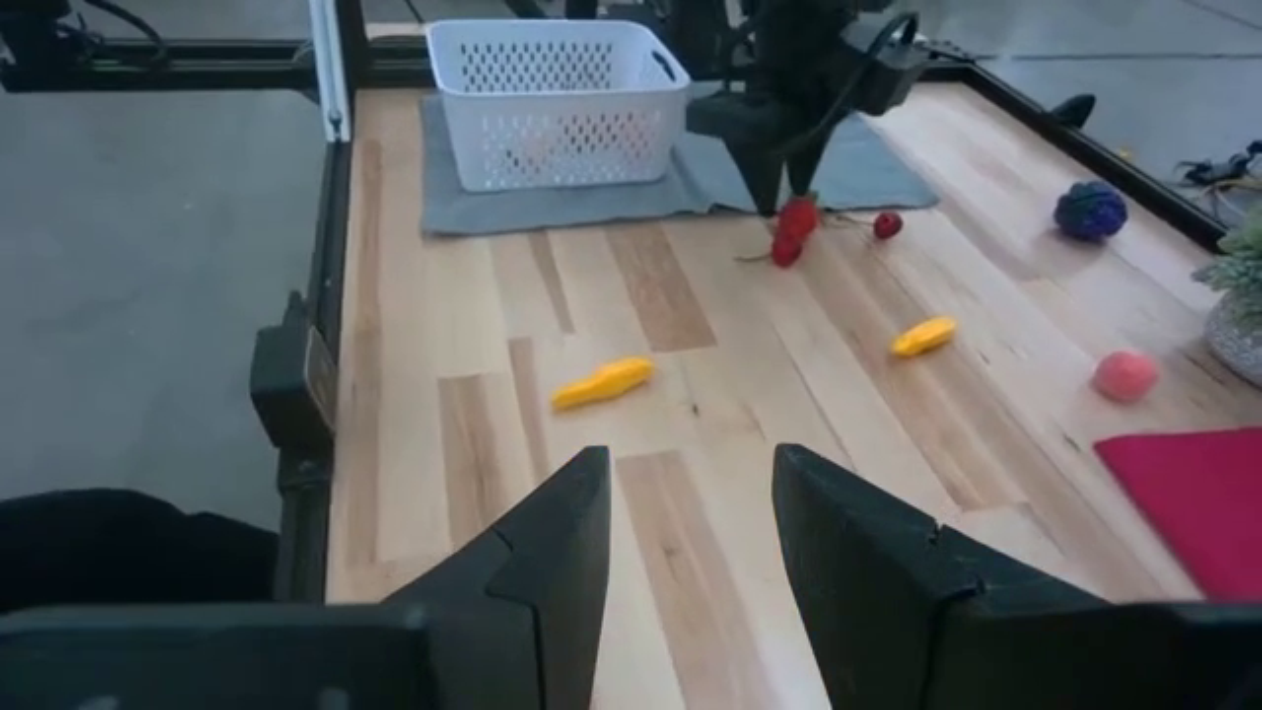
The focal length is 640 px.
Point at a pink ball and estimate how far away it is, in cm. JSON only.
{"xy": [1124, 381], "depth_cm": 40.9}
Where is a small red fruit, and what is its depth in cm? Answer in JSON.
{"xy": [888, 225], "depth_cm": 51.5}
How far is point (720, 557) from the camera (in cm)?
31.0
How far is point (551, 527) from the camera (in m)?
0.073
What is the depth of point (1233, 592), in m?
0.321
